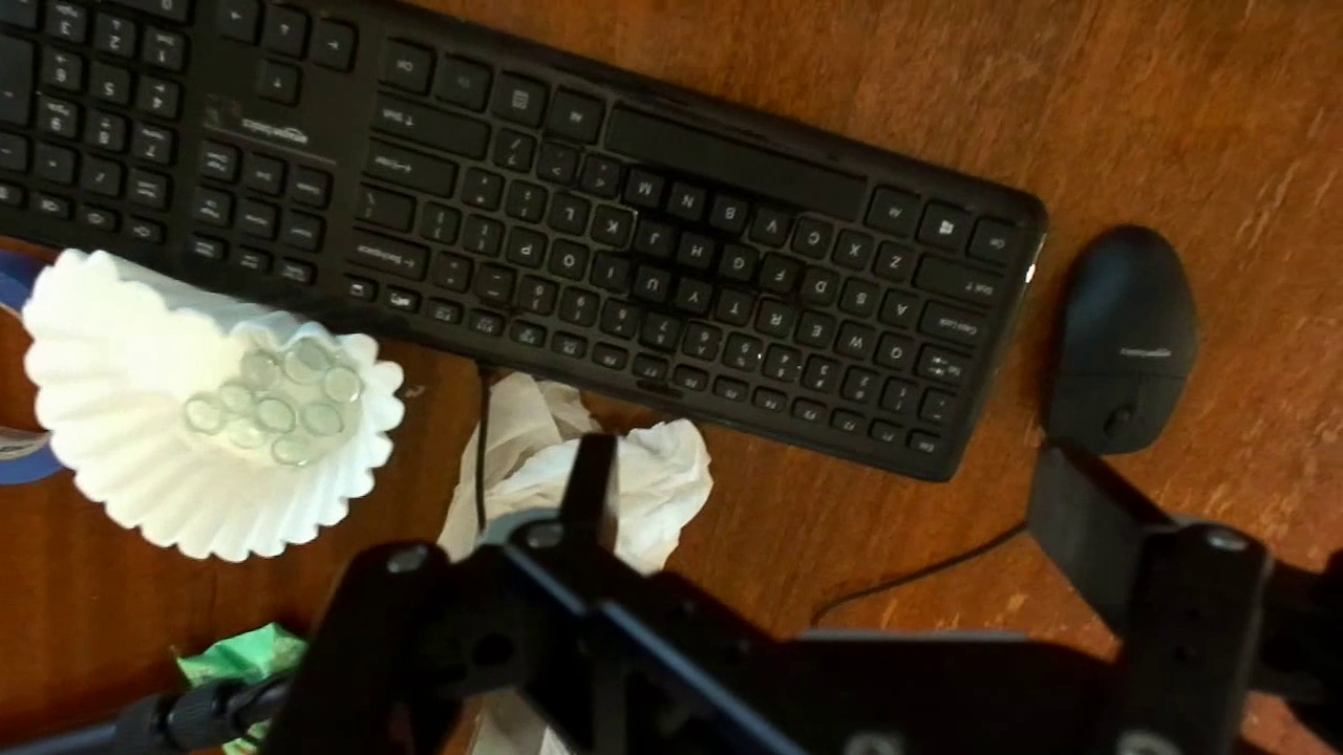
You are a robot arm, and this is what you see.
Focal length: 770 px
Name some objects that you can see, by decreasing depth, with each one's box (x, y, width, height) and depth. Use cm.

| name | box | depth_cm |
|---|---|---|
| green crumpled wrapper | [176, 623, 131, 132] | 41.1 |
| clear glass bead | [272, 433, 42, 34] | 37.6 |
| clear glass bead | [228, 417, 41, 33] | 37.5 |
| blue tape roll | [0, 251, 62, 235] | 37.3 |
| crumpled white paper | [439, 373, 273, 382] | 37.2 |
| clear glass bead | [256, 395, 40, 38] | 37.1 |
| clear glass bead | [183, 393, 44, 42] | 37.0 |
| clear glass bead | [300, 402, 45, 35] | 36.9 |
| clear glass bead | [217, 381, 39, 34] | 36.8 |
| clear glass bead | [239, 349, 42, 41] | 36.3 |
| clear glass bead | [322, 365, 42, 39] | 35.3 |
| clear glass bead | [283, 339, 50, 46] | 35.3 |
| white coffee filter | [23, 250, 381, 311] | 34.0 |
| black computer mouse | [1044, 225, 154, 229] | 33.5 |
| black keyboard | [0, 0, 1046, 479] | 32.3 |

